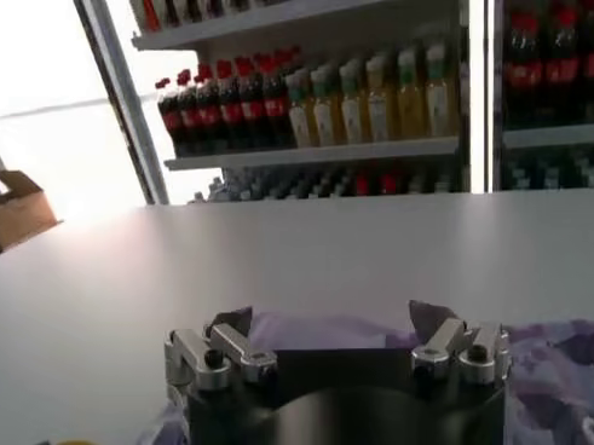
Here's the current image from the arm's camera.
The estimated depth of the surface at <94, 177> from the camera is 96.3 inches.
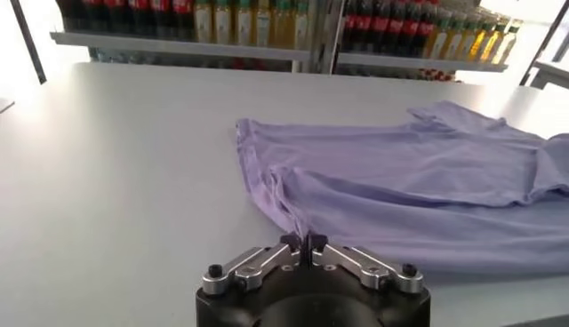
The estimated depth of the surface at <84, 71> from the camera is 21.0 inches.
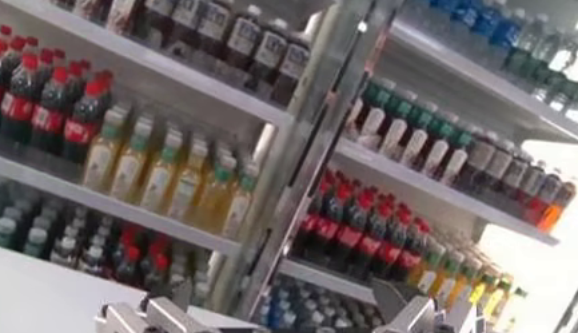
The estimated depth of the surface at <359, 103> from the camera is 47.3 inches.
